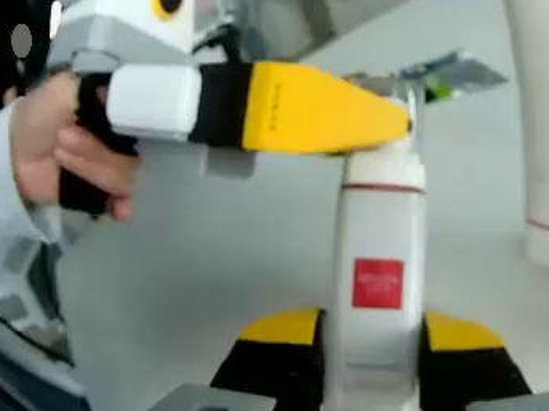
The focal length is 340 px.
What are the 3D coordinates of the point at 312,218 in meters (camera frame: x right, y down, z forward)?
(0.028, 0.009, 0.251)

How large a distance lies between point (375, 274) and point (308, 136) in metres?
0.043

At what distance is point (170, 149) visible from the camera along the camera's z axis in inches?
5.32

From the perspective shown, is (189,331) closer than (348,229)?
No

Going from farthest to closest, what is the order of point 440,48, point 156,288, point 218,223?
point 440,48, point 218,223, point 156,288

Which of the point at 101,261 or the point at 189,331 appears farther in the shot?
the point at 101,261

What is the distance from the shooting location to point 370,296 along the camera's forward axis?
0.091 meters

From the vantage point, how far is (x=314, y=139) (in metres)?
0.095

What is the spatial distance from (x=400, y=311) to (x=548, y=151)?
0.082 meters

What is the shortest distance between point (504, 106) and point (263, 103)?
26.3 cm

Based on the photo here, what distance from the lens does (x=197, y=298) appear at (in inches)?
9.47

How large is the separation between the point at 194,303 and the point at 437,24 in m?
0.588

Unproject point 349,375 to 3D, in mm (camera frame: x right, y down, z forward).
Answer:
(18, 49, 87)

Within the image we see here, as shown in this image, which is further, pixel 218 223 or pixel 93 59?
pixel 218 223

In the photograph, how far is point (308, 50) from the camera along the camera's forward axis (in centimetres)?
325.4

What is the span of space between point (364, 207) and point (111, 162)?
12.3cm

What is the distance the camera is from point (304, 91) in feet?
0.306

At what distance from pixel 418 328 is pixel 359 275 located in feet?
0.082

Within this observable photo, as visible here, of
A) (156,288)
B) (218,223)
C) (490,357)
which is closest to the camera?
(490,357)

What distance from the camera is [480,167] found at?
0.679ft

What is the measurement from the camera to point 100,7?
11.7cm

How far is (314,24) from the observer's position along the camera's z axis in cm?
303.8

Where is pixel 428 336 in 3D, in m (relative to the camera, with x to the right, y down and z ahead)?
(0.041, 0.040, 0.086)
